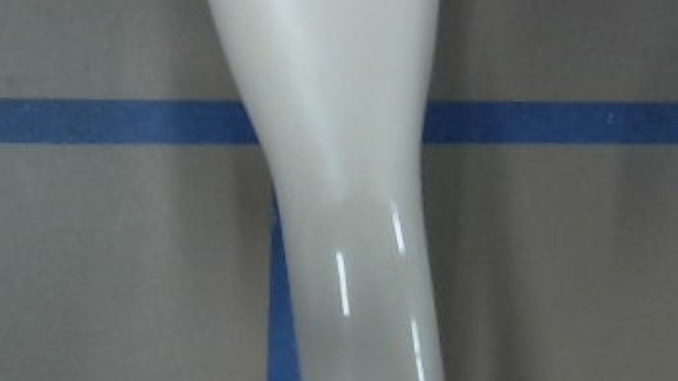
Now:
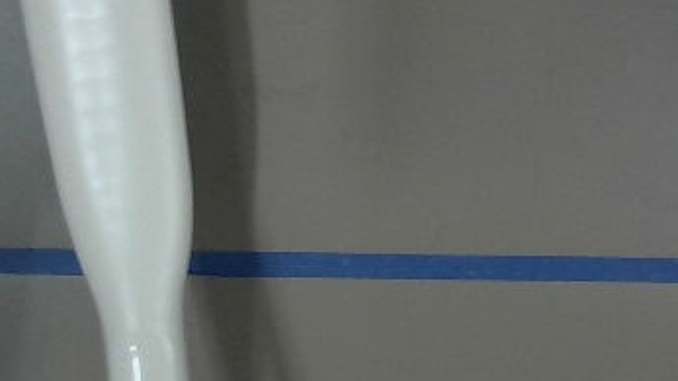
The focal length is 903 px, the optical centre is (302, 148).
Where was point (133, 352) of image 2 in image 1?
[337, 234]
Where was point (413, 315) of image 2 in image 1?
out of view
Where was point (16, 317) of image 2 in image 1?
[92, 214]
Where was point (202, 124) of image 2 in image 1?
out of view
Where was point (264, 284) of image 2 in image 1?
[481, 154]
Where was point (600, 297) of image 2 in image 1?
out of view
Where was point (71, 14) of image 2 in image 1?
out of view
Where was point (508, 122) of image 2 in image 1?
out of view
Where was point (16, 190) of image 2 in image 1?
out of view
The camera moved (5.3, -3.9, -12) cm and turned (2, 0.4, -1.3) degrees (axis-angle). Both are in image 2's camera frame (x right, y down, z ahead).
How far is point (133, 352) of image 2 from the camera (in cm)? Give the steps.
Match in image 1: (337, 234)
Lens distortion: small
With the camera's turn undone = (337, 234) rotated by (-2, -0.4, 1.3) degrees = (328, 267)
Shift in x = 328 - 133 = 195 px
Pixels from centre = 328 - 302 = 26 px
Depth = (focal length * move right - pixels from centre * move ahead) / shift = (903 * 5.3 - 26 * (-12)) / 195 = (4785.9 - (-312)) / 195 = 5097.9 / 195 = 26.1 cm
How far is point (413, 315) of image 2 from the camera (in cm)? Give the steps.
Match in image 1: out of view, so can't triangulate
Estimated depth ~ 33.4 cm
